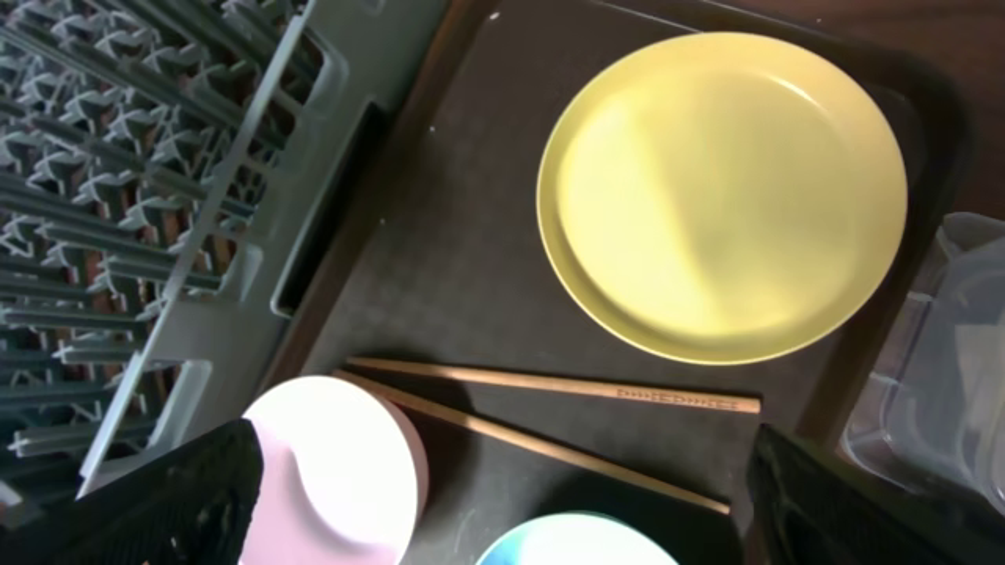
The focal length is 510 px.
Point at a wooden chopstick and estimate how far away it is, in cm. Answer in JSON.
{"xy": [644, 479], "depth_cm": 27.5}
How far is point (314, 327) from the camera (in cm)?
33.3
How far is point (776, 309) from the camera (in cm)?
27.1
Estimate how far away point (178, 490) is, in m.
0.078
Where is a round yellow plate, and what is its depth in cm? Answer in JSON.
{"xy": [724, 182], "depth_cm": 29.0}
